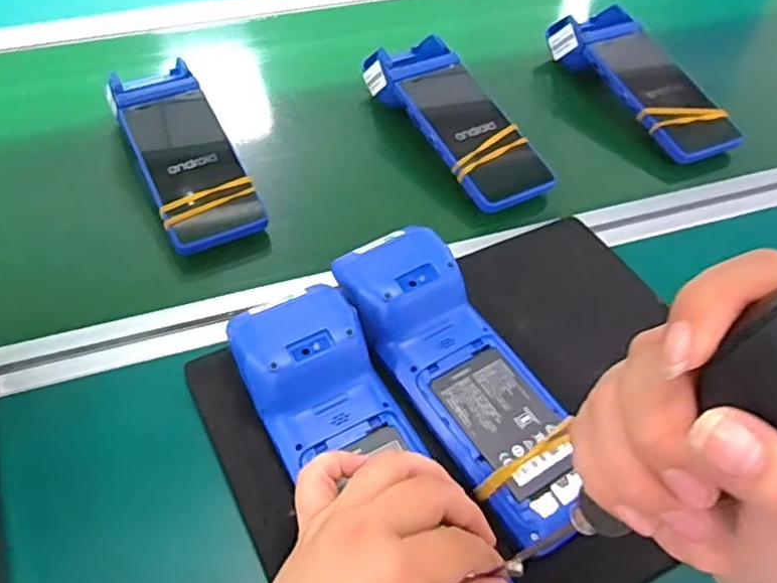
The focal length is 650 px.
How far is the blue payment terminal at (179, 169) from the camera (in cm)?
58.8
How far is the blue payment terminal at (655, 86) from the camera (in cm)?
67.8
